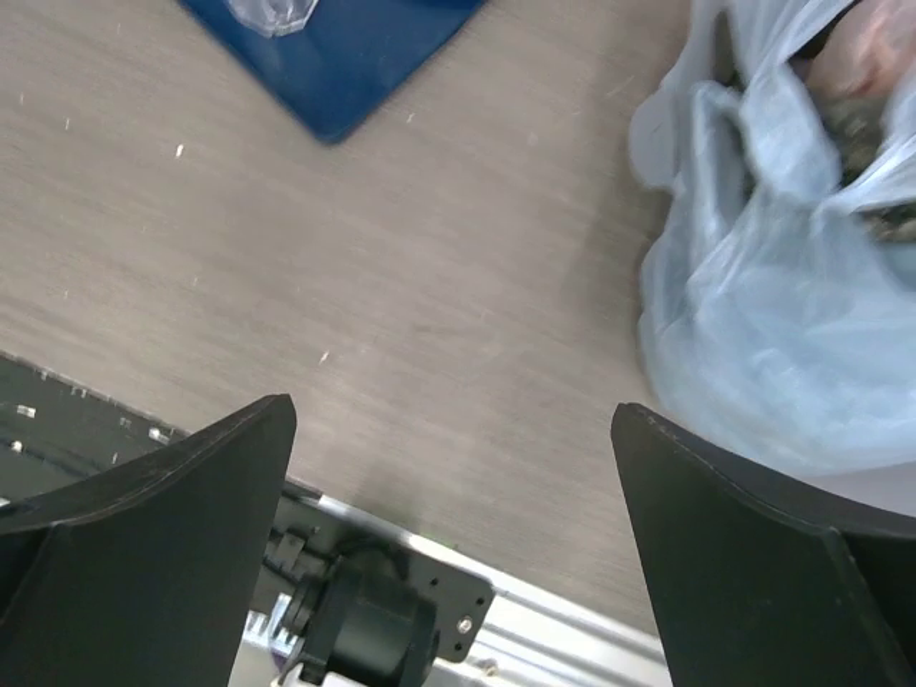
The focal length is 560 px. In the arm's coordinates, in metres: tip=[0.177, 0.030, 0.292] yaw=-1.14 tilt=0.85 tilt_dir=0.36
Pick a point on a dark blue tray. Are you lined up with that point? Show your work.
Dark blue tray: pixel (332, 72)
Where the gripper would land, going straight down: (427, 354)
Error right in the image ≈ -0.073 m
Error up in the image ≈ 0.211 m
Image right, in the arm's axes = (cos(yaw), sin(yaw)) = (cos(-1.14), sin(-1.14)) = (0.418, -0.909)
Image up, in the arm's axes = (-sin(yaw), cos(yaw)) = (0.909, 0.418)
Move = error right · image right + error up · image up = -0.073 · (0.418, -0.909) + 0.211 · (0.909, 0.418) = (0.161, 0.155) m
Target = tip + move = (0.177, 0.030) + (0.161, 0.155) = (0.338, 0.185) m
Length of the move = √(0.161² + 0.155²) = 0.223 m
Lined up (within 0.02 m)? 0.223 ≥ 0.02, so no
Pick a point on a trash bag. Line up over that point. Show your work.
Trash bag: pixel (777, 322)
Where the gripper would land, going straight down: (427, 354)
Error right in the image ≈ 0.163 m
Error up in the image ≈ 0.025 m
Image right, in the arm's axes = (cos(yaw), sin(yaw)) = (cos(-1.14), sin(-1.14)) = (0.418, -0.909)
Image up, in the arm's axes = (-sin(yaw), cos(yaw)) = (0.909, 0.418)
Move = error right · image right + error up · image up = 0.163 · (0.418, -0.909) + 0.025 · (0.909, 0.418) = (0.091, -0.138) m
Target = tip + move = (0.177, 0.030) + (0.091, -0.138) = (0.268, -0.108) m
Length of the move = √(0.091² + (-0.138)²) = 0.165 m
Lined up before the move (within 0.02 m)? 0.165 ≥ 0.02, so no
